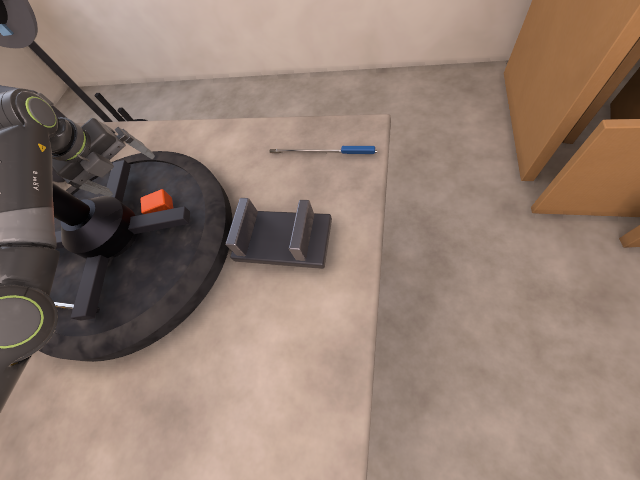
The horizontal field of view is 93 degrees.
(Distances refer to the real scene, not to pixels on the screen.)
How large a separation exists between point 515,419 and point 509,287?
1.716 feet

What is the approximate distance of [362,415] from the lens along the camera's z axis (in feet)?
1.784

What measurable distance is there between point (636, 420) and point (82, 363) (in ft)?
5.747

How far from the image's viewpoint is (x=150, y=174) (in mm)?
835

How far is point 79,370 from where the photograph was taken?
673mm

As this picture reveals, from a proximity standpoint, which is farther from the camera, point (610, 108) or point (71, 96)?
point (71, 96)

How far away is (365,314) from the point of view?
2.041ft

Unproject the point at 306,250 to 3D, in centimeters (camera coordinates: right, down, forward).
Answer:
(-2.9, 2.3, 65.0)

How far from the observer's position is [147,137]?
3.260 feet

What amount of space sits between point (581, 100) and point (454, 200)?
0.619 meters

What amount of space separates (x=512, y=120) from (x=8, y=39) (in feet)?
8.870

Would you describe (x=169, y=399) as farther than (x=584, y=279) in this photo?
No

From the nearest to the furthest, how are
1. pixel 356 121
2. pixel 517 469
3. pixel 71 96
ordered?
pixel 356 121
pixel 517 469
pixel 71 96

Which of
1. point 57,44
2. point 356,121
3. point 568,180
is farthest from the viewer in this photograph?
point 57,44

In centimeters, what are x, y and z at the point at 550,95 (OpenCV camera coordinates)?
(101.0, -63.3, 132.9)

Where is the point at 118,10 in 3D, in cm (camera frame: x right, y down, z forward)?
(-137.4, -156.5, 206.9)

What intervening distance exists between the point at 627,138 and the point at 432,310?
91.9 centimetres

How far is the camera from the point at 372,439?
1191mm

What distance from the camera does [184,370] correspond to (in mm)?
633

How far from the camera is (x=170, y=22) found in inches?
82.28

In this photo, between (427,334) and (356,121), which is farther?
(427,334)

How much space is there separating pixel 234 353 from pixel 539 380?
3.989 ft

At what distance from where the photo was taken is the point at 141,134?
100.6 centimetres
